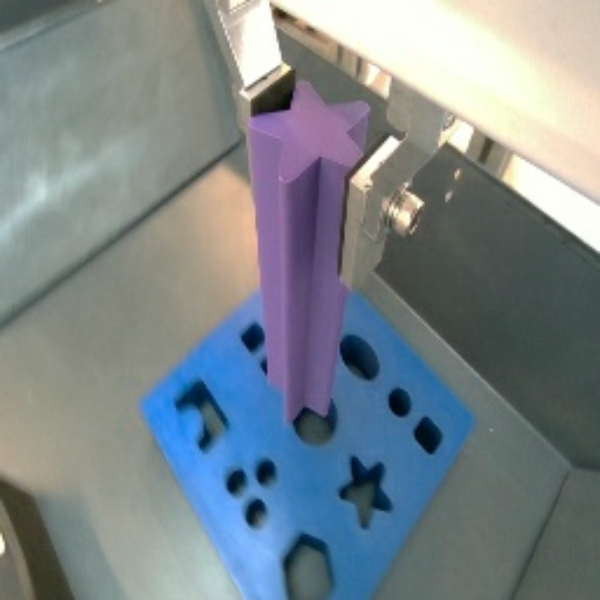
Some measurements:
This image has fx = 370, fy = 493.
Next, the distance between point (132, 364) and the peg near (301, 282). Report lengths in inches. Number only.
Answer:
13.1
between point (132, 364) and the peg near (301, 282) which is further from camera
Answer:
point (132, 364)
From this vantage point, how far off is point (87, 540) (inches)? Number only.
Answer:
13.4
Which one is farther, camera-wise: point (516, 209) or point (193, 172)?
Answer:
point (193, 172)
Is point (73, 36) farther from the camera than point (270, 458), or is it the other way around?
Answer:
point (73, 36)
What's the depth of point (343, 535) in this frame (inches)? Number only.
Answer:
11.8
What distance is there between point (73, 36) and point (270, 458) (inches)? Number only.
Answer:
16.8
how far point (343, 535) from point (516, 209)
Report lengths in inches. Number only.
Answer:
10.4
